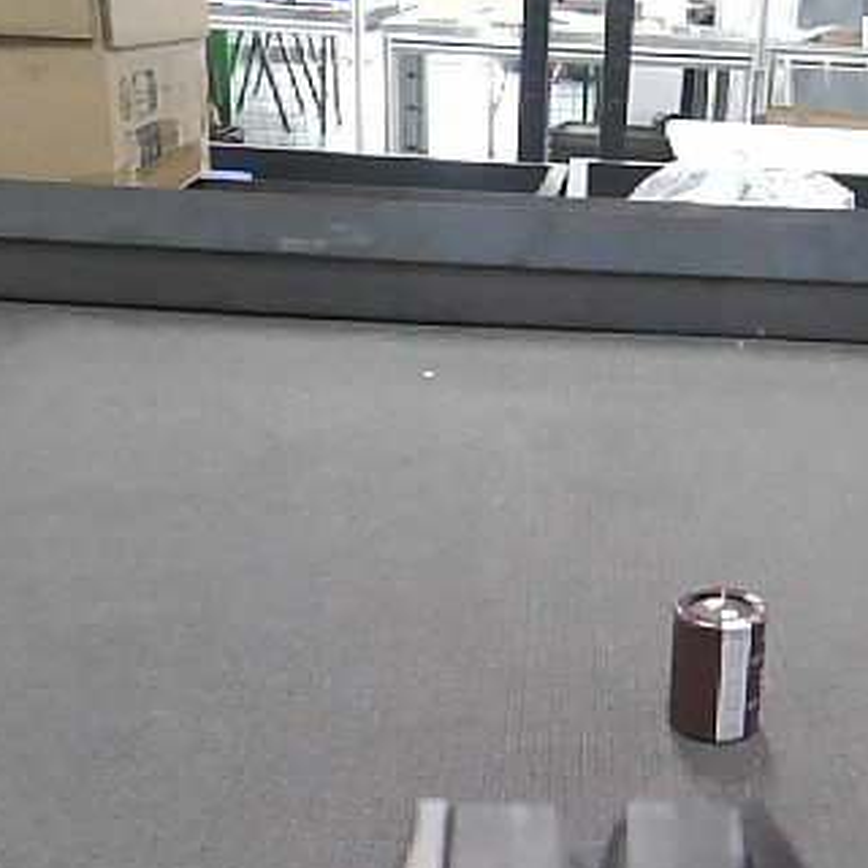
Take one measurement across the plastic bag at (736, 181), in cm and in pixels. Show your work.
Physical size ~ 22.1 cm
Opposite edges: (650, 178), (842, 186)
Size in pixels = sqrt((842 - 650)**2 + (186 - 178)**2) = 192 px
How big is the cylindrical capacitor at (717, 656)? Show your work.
Physical size ~ 4.9 cm
Opposite edges: (717, 589), (717, 741)
Size in pixels = 741 - 589 = 152 px
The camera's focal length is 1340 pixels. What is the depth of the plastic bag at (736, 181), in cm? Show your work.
Depth = focal length * physical size / size in pixels = 1340 * 22.1 / 192 = 154.2 cm
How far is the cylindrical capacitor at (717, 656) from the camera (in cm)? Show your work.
Depth = focal length * physical size / size in pixels = 1340 * 4.9 / 152 = 43.2 cm
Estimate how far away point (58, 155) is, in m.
0.867
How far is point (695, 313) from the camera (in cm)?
88.4
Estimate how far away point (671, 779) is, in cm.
41.9
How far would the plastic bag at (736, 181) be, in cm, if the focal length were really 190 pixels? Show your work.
Depth = focal length * physical size / size in pixels = 190 * 22.1 / 192 = 21.9 cm
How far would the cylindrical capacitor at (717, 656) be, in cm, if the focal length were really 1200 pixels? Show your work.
Depth = focal length * physical size / size in pixels = 1200 * 4.9 / 152 = 38.7 cm
